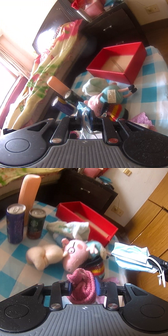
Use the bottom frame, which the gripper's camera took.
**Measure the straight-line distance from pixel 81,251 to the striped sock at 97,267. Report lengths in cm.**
The distance is about 6.4 cm.

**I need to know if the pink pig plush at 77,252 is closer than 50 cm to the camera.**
yes

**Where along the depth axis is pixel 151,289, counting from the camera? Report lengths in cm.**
About 51.9 cm from the camera.

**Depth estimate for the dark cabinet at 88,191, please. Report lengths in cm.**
72.9 cm or so.

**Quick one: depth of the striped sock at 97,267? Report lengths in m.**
0.269 m from the camera.

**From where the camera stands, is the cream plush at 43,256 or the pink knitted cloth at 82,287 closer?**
Closer: the pink knitted cloth

